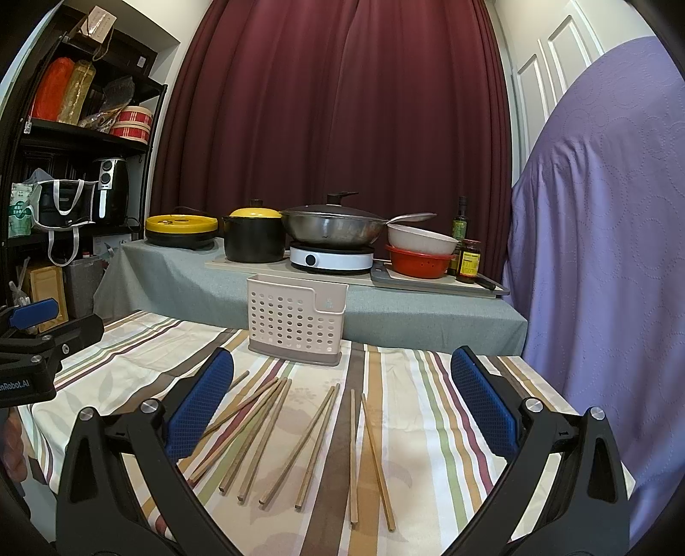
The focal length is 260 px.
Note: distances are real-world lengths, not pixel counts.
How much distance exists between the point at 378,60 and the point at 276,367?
50.07 inches

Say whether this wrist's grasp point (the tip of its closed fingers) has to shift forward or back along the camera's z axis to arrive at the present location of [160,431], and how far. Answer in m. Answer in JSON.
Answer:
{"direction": "back", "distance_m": 0.072}

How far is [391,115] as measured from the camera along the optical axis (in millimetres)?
998

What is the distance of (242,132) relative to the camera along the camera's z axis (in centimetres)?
107.6

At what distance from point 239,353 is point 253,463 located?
27.6cm

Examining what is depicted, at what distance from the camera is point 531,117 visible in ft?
2.52

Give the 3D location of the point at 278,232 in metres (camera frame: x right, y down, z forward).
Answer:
(-0.205, -0.139, 0.816)

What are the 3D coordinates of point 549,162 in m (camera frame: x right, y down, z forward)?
(0.684, -0.374, 0.609)

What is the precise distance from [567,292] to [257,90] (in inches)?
59.46

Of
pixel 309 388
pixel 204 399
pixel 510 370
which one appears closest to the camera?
pixel 204 399

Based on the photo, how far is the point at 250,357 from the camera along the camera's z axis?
1.533ft

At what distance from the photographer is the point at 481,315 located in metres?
0.59

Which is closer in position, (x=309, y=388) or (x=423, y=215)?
(x=309, y=388)

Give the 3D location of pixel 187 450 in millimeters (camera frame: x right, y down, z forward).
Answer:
(-52, 59, 63)

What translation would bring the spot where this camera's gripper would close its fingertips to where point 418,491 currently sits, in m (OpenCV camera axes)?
(0.079, 0.191, 0.071)

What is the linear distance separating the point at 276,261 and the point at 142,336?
488 mm

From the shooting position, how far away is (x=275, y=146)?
3.572 feet

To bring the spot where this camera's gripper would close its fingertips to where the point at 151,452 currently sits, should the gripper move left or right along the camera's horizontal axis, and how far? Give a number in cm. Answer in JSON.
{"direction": "left", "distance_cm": 5.3}

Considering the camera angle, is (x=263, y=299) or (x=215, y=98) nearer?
(x=263, y=299)

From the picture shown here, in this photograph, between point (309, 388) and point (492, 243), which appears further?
point (492, 243)

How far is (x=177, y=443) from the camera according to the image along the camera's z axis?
5.9cm

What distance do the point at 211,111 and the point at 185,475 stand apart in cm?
147.6

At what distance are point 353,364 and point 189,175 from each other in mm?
1235

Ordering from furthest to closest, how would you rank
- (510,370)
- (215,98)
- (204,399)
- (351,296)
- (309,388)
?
(215,98) → (351,296) → (510,370) → (309,388) → (204,399)

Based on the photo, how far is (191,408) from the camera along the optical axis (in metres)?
0.07

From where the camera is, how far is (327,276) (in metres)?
0.71

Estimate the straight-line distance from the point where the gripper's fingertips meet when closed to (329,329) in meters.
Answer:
0.34
